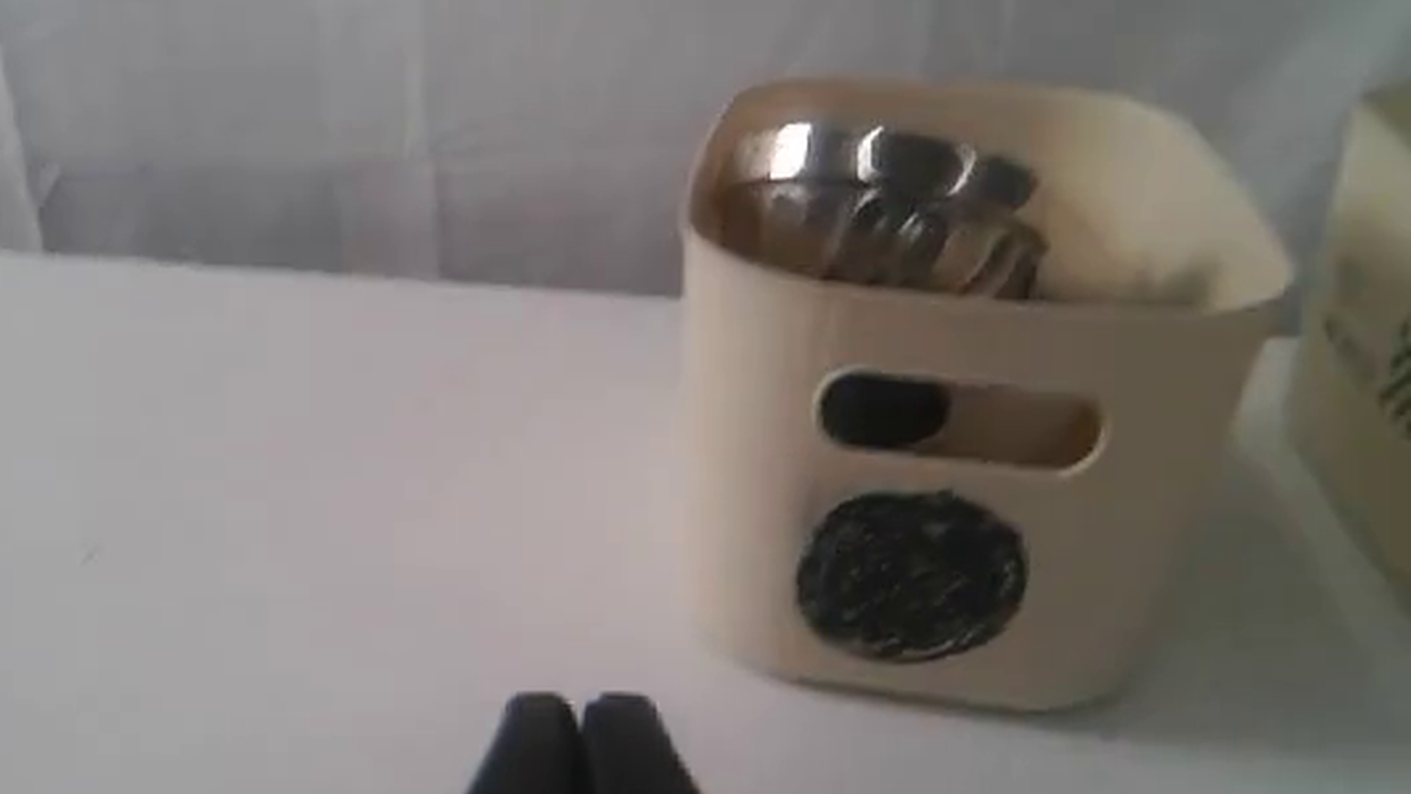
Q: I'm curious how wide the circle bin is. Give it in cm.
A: About 15.4 centimetres, judging by the image.
